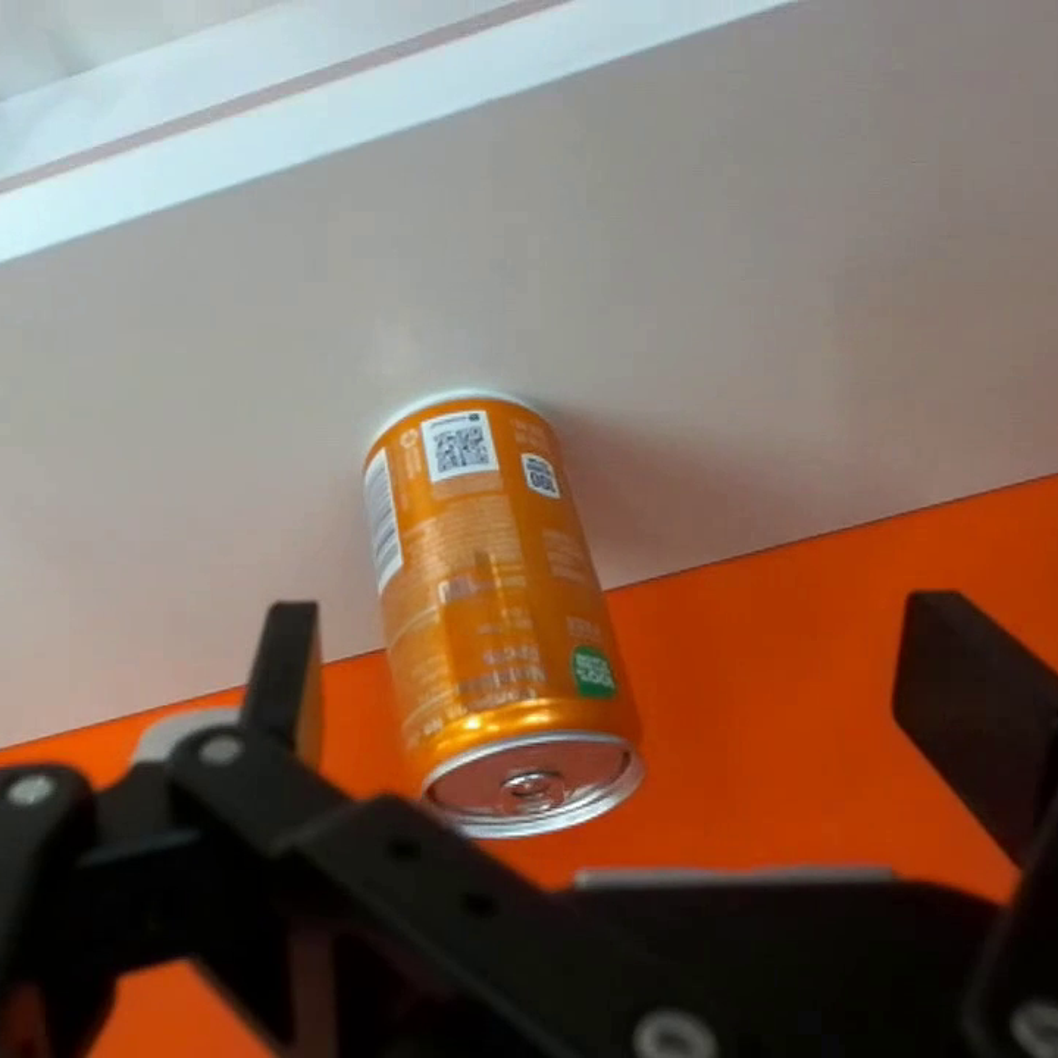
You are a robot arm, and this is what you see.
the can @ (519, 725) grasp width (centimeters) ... 5.3
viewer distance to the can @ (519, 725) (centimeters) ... 22.9
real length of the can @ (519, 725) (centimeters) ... 11.4
